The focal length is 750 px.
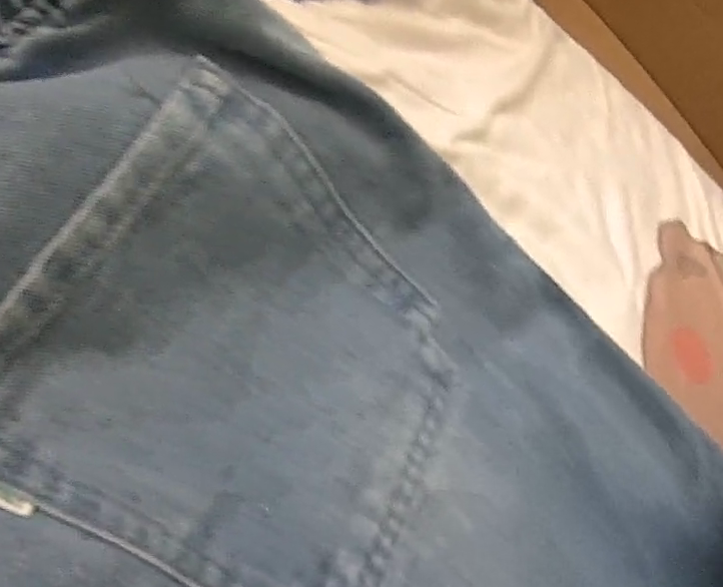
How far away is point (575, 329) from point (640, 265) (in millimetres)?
121

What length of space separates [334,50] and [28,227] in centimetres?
20.1

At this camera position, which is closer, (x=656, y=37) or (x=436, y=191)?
(x=436, y=191)

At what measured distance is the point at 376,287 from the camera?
0.851 ft

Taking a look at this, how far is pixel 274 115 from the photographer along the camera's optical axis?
23.5 centimetres

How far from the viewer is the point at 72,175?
193mm

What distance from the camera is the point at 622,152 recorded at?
46.0 cm

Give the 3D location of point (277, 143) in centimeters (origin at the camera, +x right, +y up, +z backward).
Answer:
(-2.7, 4.9, -23.6)

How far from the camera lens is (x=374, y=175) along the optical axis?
26.7cm

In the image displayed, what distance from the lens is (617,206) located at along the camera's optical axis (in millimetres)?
426

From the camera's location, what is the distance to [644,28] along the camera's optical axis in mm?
570

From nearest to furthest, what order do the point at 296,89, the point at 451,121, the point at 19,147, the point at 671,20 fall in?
the point at 19,147
the point at 296,89
the point at 451,121
the point at 671,20

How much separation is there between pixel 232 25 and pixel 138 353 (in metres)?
0.107

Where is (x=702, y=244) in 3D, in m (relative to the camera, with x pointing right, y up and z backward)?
(0.231, 0.041, -0.469)

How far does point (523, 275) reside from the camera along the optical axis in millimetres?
307

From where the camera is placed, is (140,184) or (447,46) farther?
(447,46)

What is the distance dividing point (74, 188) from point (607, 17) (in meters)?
0.533
